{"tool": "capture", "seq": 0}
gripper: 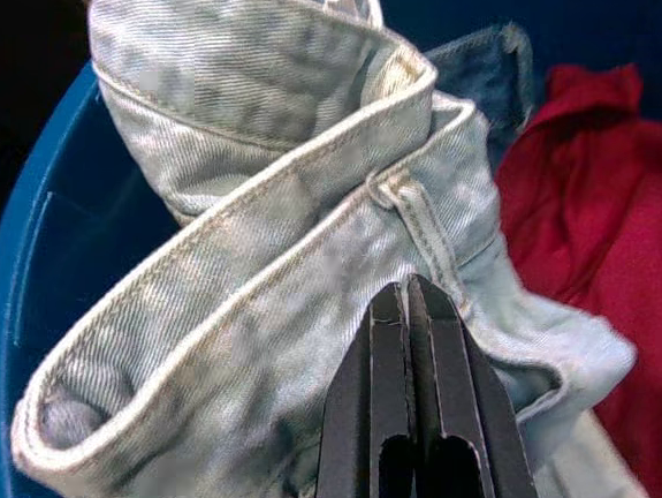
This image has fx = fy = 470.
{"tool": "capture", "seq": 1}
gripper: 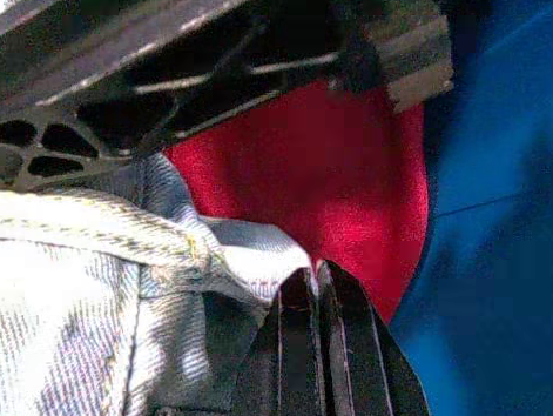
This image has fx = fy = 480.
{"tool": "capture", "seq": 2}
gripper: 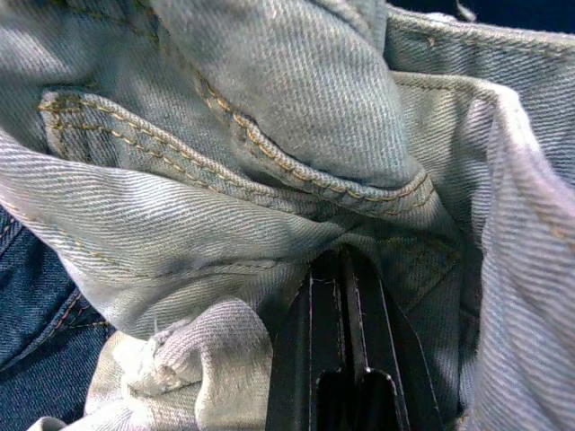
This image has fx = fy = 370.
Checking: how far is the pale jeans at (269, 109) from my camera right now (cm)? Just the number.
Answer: 6.5
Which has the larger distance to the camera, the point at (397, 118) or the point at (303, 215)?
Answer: point at (303, 215)
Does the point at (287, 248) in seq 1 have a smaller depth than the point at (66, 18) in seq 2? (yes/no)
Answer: no
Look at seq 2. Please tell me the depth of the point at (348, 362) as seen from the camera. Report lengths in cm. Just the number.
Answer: 6.5
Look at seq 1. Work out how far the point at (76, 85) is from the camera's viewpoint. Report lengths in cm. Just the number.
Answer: 6.5
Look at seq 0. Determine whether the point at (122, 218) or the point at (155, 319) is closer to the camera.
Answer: point at (155, 319)
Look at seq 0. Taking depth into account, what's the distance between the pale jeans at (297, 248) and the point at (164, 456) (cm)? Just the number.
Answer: 4.9
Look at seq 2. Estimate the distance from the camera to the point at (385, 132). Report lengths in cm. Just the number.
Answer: 6.7
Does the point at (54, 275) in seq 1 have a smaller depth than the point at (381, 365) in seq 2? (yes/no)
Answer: no
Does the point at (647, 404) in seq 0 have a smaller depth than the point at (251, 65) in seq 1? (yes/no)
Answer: no
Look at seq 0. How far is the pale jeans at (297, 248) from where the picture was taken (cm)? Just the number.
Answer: 10.8
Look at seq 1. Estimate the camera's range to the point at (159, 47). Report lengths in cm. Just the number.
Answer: 6.1
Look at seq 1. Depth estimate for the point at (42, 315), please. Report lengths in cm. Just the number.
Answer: 8.1
